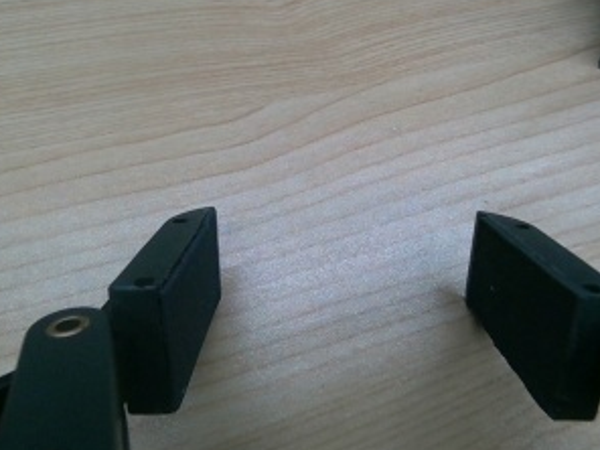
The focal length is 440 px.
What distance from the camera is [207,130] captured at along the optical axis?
0.135 m

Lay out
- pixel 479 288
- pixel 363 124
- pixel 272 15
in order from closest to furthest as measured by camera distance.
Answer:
pixel 479 288 < pixel 363 124 < pixel 272 15

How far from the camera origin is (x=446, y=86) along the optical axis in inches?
5.72

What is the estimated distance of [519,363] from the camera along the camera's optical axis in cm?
7.6

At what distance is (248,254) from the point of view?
0.380ft

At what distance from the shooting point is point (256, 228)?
0.392ft

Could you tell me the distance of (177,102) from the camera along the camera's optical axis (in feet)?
0.459

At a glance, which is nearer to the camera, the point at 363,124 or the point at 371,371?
the point at 371,371

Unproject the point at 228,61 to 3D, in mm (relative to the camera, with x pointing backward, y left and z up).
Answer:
(-149, 25, 56)

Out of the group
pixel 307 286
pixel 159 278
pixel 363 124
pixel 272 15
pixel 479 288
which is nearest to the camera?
pixel 159 278

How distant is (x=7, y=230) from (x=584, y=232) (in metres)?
0.157

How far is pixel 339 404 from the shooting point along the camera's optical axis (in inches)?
3.90

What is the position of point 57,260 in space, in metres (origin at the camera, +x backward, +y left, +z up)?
(-0.114, 0.063, -0.009)

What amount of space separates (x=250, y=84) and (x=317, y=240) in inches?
2.39

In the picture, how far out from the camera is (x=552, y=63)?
5.94 inches

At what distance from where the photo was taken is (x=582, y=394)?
6.5 cm

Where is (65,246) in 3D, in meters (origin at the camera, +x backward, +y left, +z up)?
(-0.116, 0.062, -0.006)

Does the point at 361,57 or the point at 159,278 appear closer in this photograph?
the point at 159,278

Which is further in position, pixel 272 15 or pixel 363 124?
pixel 272 15

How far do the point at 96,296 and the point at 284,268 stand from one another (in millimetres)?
47

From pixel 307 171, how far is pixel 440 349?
60mm

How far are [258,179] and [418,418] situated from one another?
2.90 inches

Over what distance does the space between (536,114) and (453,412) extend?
9.7cm
